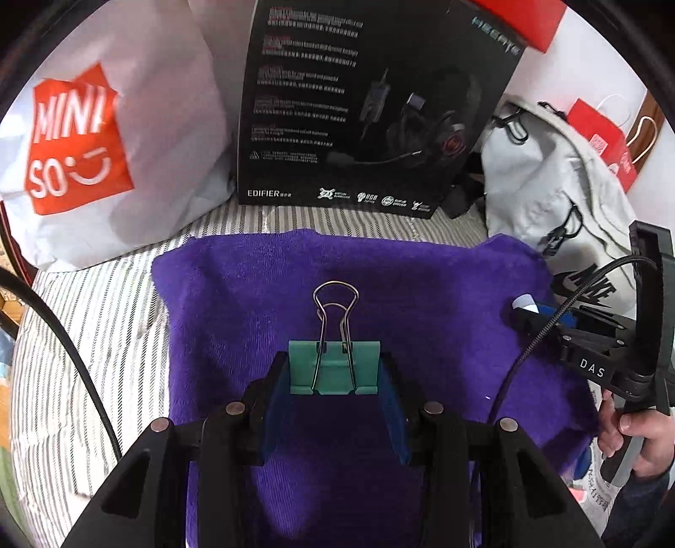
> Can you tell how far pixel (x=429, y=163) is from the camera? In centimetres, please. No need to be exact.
21 cm
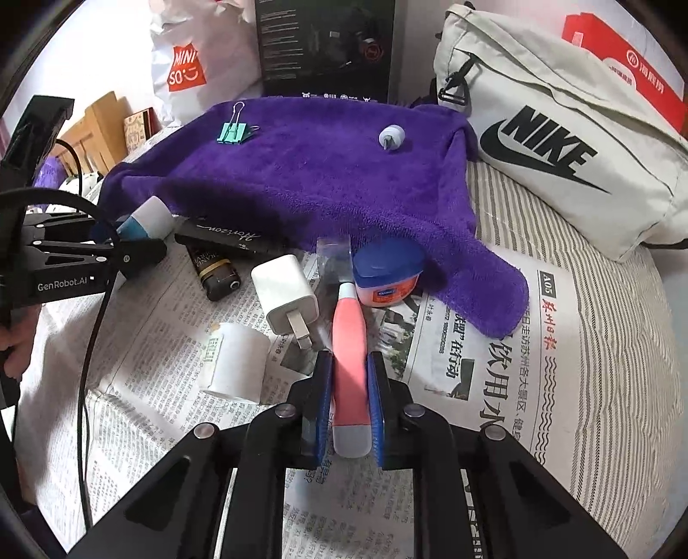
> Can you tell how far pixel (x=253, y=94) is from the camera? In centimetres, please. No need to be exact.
34 cm
